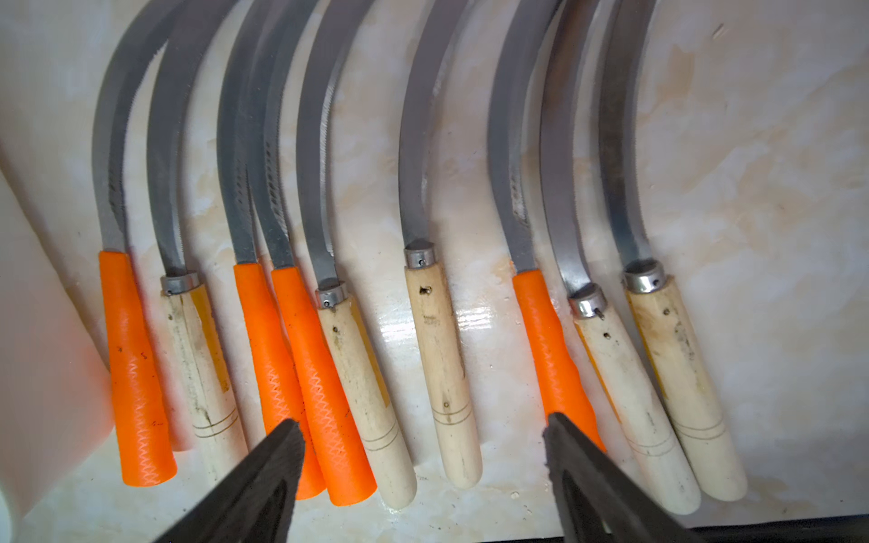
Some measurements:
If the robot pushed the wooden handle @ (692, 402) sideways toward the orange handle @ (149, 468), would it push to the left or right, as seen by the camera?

left

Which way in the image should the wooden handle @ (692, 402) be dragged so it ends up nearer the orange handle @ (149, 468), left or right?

left

